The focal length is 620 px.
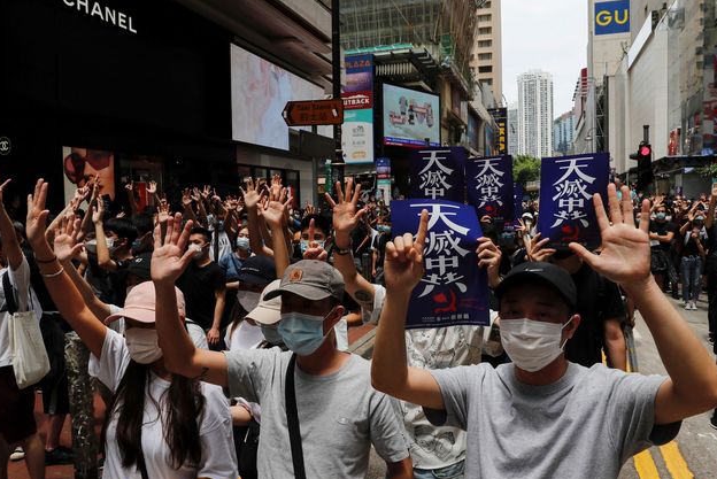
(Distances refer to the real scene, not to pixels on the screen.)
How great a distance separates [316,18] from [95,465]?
20974mm

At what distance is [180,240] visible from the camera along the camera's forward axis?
2.24 metres

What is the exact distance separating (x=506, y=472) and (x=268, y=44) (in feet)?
71.9

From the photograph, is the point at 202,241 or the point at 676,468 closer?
the point at 676,468

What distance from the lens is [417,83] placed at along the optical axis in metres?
51.1

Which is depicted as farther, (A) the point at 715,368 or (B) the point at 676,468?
(B) the point at 676,468

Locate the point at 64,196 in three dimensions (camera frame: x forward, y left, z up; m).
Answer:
(11.97, 5.65, 0.82)

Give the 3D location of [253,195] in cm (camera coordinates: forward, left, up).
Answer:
(476, 81, 34)

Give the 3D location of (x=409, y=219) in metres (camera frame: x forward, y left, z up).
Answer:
(3.07, -0.25, 0.10)

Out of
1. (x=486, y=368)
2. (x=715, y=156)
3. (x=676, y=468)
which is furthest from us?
(x=715, y=156)

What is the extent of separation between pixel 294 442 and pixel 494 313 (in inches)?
64.6

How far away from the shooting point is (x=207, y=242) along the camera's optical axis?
6078mm

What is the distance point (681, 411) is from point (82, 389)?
13.1 ft

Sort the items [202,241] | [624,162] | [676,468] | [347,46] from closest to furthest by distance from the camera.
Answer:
[676,468] < [202,241] < [347,46] < [624,162]

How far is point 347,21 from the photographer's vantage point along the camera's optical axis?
173 feet

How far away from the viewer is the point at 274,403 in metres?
2.31

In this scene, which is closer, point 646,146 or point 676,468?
point 676,468

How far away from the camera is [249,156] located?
2096cm

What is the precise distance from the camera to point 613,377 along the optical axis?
1.89 meters

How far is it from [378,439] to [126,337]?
107cm

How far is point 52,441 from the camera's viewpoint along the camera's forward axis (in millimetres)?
5173

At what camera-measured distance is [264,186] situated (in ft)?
19.5

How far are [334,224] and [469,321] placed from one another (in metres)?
0.84
